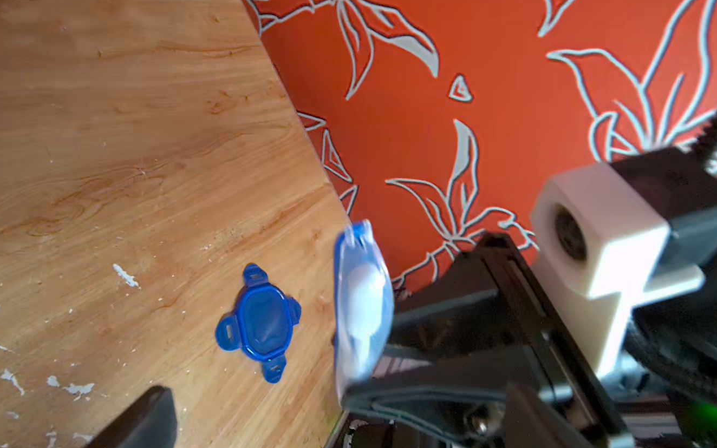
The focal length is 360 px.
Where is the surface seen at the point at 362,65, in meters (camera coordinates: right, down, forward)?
(0.005, -0.267, 0.635)

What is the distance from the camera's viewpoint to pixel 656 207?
11.8 cm

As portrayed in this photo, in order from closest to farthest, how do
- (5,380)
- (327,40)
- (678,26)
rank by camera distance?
(5,380)
(678,26)
(327,40)

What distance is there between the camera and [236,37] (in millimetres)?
563

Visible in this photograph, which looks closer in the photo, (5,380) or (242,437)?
(5,380)

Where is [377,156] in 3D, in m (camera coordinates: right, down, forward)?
(0.034, -0.122, 0.691)

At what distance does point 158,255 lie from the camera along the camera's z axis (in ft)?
1.202

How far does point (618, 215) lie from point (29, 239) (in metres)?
0.384

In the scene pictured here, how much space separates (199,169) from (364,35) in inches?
14.41

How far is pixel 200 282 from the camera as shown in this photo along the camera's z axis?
39.5 centimetres

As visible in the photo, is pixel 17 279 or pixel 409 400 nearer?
pixel 409 400

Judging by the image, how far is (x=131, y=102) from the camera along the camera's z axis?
0.384 meters

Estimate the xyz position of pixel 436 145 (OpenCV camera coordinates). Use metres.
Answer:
(0.135, -0.130, 0.637)

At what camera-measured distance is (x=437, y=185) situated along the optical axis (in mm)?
665

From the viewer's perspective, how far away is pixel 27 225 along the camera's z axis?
0.927 feet

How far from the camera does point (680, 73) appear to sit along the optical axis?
479 millimetres

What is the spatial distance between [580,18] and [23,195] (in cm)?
65.9

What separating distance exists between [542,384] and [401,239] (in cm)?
58.5

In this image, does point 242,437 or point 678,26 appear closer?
point 242,437

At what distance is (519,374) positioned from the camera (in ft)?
0.513

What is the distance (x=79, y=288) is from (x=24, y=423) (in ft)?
0.307

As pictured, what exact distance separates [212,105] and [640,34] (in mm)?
571

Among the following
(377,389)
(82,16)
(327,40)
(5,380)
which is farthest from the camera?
(327,40)
